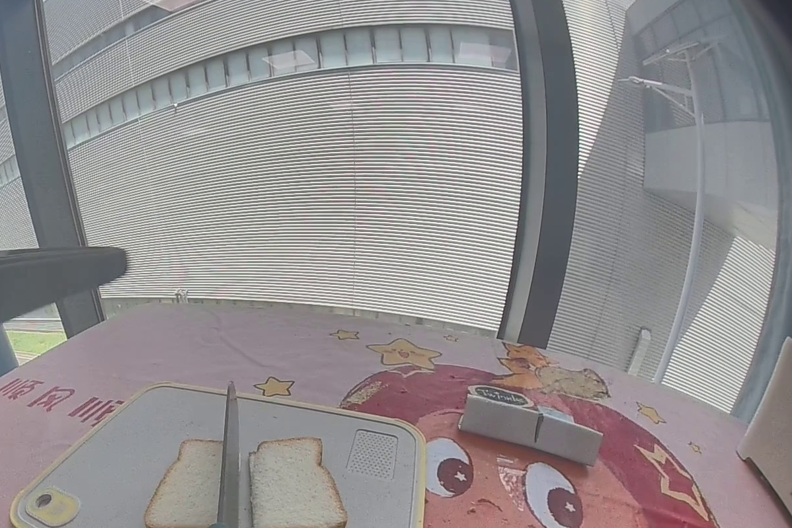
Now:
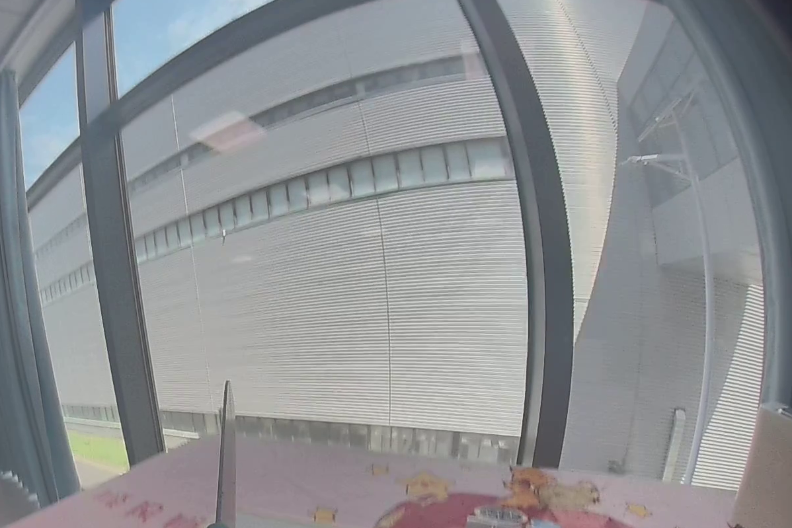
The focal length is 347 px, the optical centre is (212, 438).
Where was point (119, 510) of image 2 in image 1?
[23, 401]
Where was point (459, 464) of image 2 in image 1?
[444, 335]
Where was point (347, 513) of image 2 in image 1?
[306, 388]
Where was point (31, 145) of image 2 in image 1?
out of view
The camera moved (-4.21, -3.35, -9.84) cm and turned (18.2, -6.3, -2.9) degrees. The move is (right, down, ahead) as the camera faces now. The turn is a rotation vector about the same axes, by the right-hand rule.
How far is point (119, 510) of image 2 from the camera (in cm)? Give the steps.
Match in image 1: (23, 401)
Lens distortion: too large to triangulate
Depth ≈ 48.7 cm
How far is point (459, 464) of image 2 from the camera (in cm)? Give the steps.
Match in image 1: (444, 335)
Lens distortion: too large to triangulate
Depth ≈ 46.1 cm
